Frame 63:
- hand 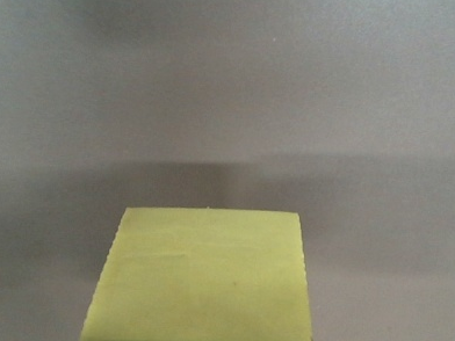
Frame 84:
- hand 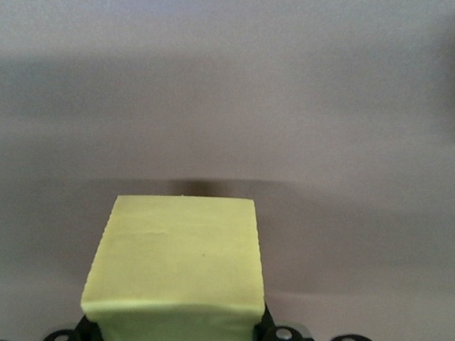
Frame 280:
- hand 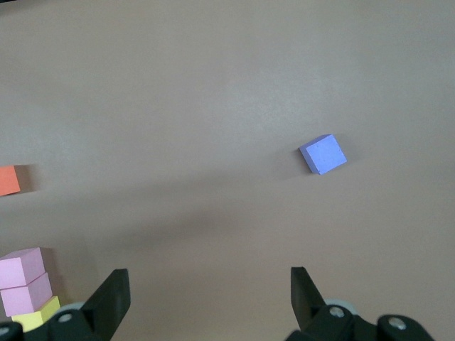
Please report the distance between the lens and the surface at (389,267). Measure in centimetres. The scene depth at the surface at (389,267) is 61.7 cm.
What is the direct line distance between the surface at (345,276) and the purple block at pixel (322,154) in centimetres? The distance separating the surface at (345,276) and the purple block at pixel (322,154) is roughly 29.9 cm.
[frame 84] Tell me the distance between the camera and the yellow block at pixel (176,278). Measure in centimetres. Seen from the camera, the yellow block at pixel (176,278) lies at a depth of 12.3 cm.
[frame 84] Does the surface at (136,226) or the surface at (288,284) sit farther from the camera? Depth comparison of the surface at (136,226) and the surface at (288,284): the farther is the surface at (288,284).
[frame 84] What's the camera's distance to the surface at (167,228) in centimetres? The surface at (167,228) lies at roughly 14.3 cm from the camera.
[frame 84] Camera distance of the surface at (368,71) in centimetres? The z-distance from the camera to the surface at (368,71) is 17.3 cm.
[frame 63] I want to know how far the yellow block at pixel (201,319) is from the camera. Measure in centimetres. The yellow block at pixel (201,319) lies at roughly 12.2 cm from the camera.
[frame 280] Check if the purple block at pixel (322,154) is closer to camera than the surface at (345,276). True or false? true
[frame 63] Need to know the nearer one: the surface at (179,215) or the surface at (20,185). Checking the surface at (179,215) against the surface at (20,185), the one with less depth is the surface at (179,215).
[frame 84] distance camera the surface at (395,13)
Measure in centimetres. Along the camera's viewing axis, the surface at (395,13) is 16.2 cm out.
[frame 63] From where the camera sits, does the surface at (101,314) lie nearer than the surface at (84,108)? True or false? true
